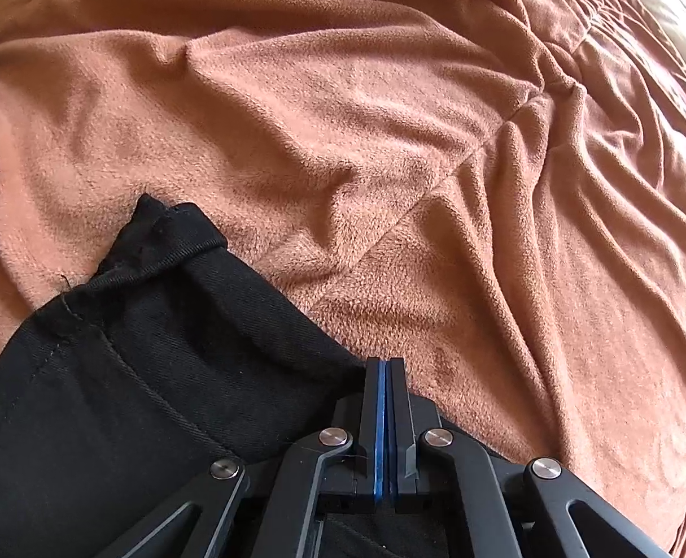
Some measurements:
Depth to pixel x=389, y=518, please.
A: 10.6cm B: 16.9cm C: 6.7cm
A
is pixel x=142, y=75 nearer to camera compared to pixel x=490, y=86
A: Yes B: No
A
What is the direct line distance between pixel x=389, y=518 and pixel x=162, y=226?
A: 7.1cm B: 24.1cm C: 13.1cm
C
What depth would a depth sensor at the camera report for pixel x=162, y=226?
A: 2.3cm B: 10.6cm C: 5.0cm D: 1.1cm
B
